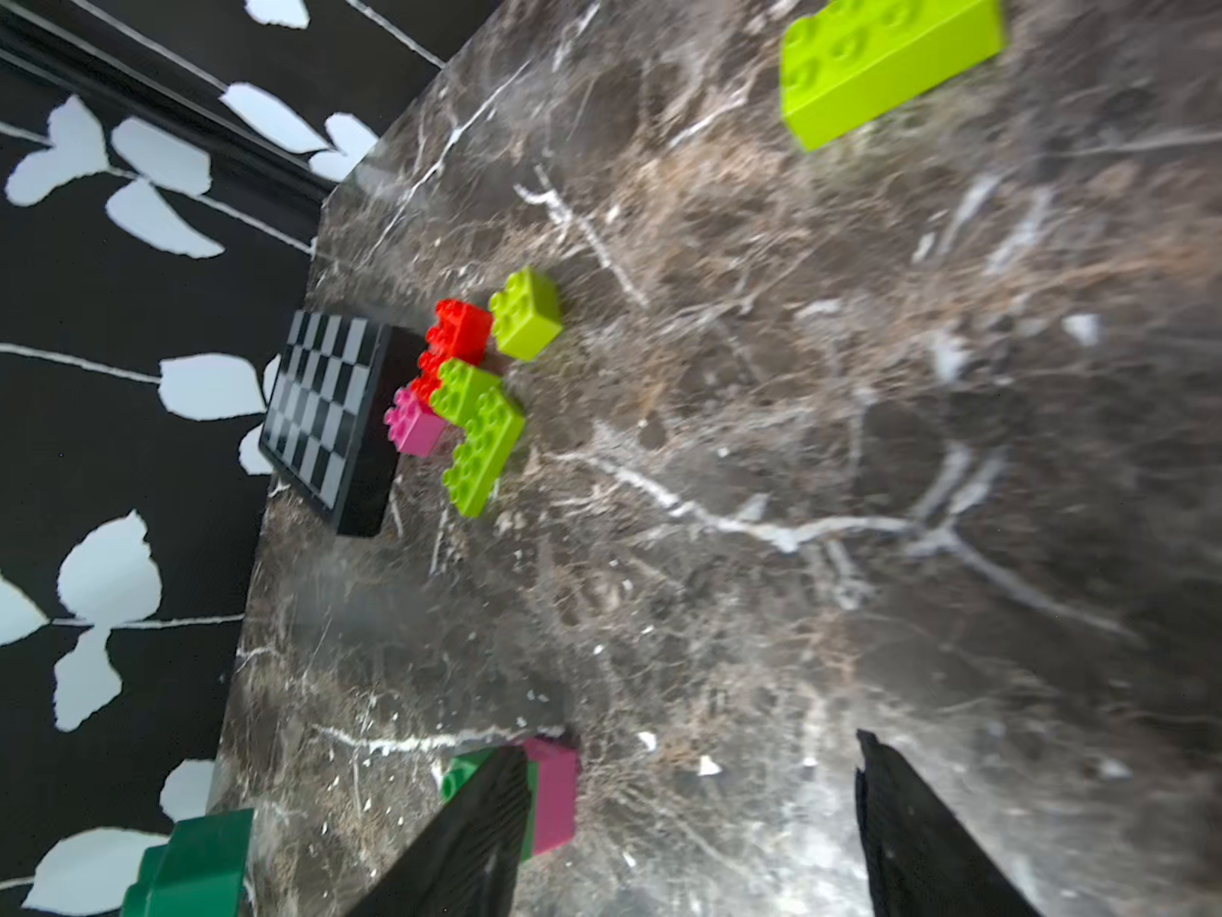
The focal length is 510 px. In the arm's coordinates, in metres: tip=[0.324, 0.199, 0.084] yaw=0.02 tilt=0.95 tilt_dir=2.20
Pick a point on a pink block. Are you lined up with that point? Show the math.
Pink block: pixel (554, 793)
Where the gripper would land if lowered straight down: (847, 715)
Error right in the image ~ -0.120 m
Error up in the image ~ -0.038 m
Image right, in the arm's axes = (cos(yaw), sin(yaw)) = (cos(0.02), sin(0.02)) = (1.000, 0.020)
Image up, in the arm's axes = (-sin(yaw), cos(yaw)) = (-0.020, 1.000)
Move = error right * image right + error up * image up = -0.120 * (1.000, 0.020) + (-0.038) * (-0.020, 1.000) = (-0.119, -0.040) m
Target = tip + move = (0.324, 0.199) + (-0.119, -0.040) = (0.205, 0.159) m
Length of the move = sqrt((-0.119)**2 + (-0.040)**2) = 0.126 m
Lined up (within 0.02 m)? 0.126 >= 0.02, so no
